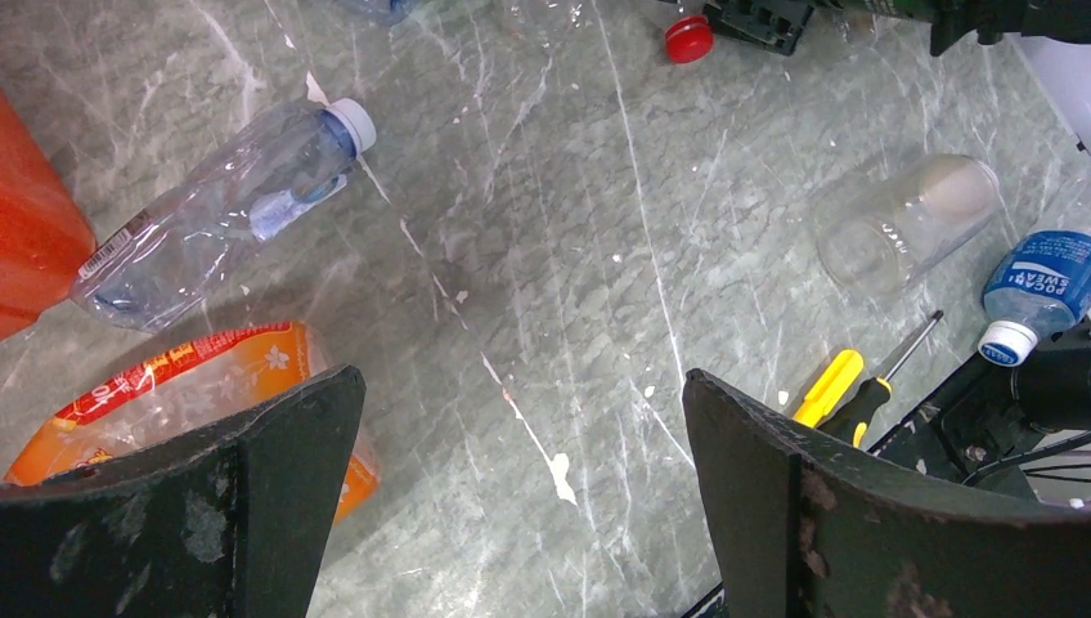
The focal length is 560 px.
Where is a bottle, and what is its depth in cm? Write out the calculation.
Position in the image: (161, 264)
Edges: (95, 314), (358, 106)
Size in the image = sqrt((358 - 95)^2 + (314 - 106)^2) = 335 px
Actual size ≈ 17.7 cm
Distance = focal length * actual size / size in the image = 560 * 17.7 / 335 = 29.6 cm
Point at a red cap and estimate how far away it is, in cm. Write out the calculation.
Position in the image: (691, 32)
Edges: (666, 49), (710, 30)
Size in the image = sqrt((710 - 666)^2 + (49 - 30)^2) = 48 px
Actual size ≈ 3.2 cm
Distance = focal length * actual size / size in the image = 560 * 3.2 / 48 = 37.3 cm
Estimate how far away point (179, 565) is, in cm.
7.5
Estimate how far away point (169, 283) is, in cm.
29.2
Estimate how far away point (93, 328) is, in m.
0.305
